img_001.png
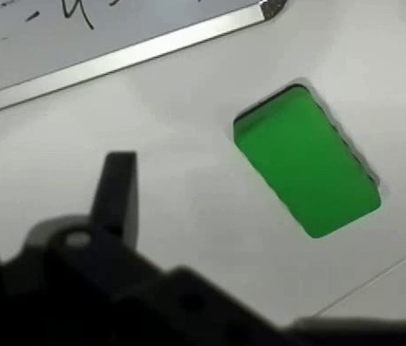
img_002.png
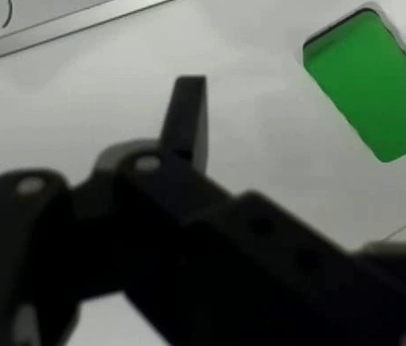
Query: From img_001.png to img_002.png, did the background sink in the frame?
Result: No
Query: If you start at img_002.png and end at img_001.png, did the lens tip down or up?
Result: Up
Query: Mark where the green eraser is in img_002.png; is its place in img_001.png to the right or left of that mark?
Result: Left
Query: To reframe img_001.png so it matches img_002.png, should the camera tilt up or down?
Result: Down
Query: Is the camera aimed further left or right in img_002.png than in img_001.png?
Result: Left
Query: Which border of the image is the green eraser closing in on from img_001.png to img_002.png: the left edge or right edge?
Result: Right edge
